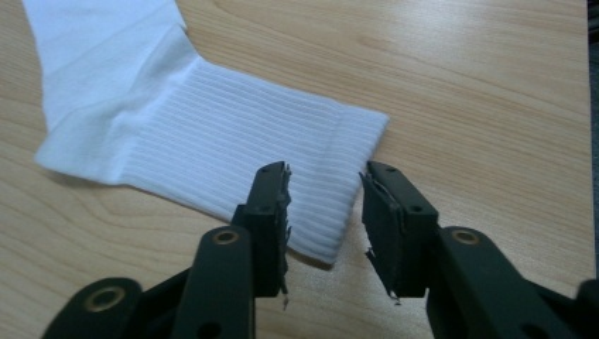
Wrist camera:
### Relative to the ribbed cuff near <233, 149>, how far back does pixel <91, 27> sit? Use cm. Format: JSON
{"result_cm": 3.7}

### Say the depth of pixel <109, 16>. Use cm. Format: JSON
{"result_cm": 18.5}

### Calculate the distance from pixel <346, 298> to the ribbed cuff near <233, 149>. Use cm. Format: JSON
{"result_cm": 8.2}

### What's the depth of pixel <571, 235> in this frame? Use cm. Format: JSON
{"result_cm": 12.4}

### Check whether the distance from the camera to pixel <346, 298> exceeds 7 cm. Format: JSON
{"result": true}

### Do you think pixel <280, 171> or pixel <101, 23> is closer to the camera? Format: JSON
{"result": "pixel <280, 171>"}

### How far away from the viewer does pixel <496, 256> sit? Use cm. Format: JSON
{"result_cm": 6.3}

